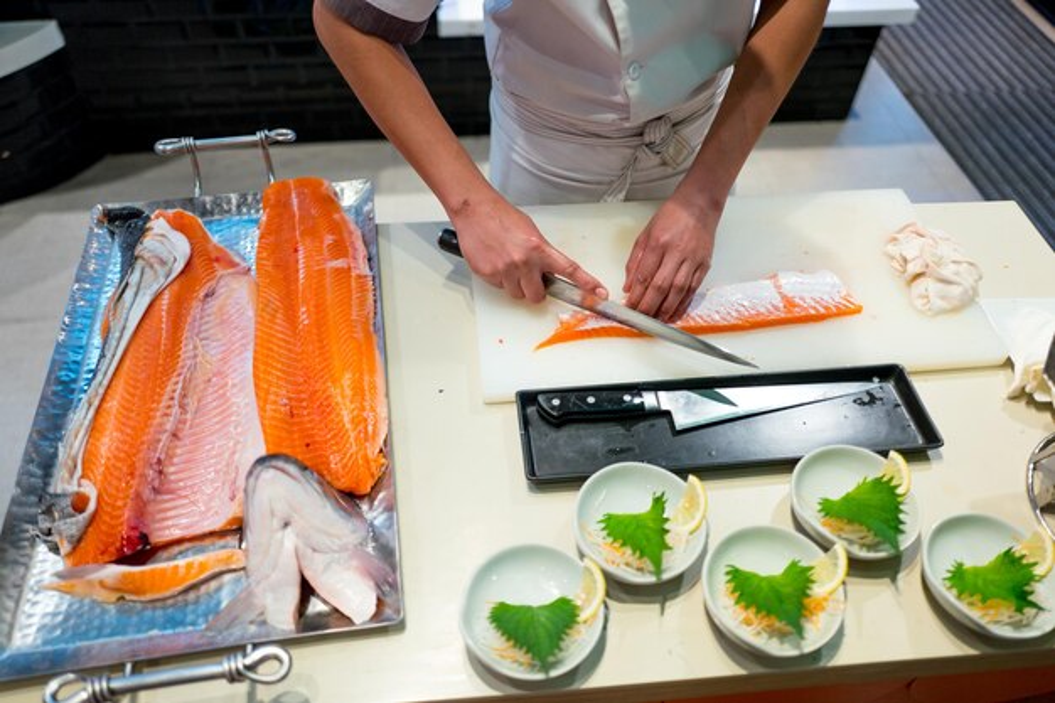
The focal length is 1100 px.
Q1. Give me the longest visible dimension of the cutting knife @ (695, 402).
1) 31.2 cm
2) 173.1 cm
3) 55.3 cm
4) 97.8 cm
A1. 1) 31.2 cm

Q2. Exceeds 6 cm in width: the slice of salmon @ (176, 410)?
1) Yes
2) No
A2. 1) Yes

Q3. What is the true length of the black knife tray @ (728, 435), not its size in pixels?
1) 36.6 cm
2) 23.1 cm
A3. 1) 36.6 cm

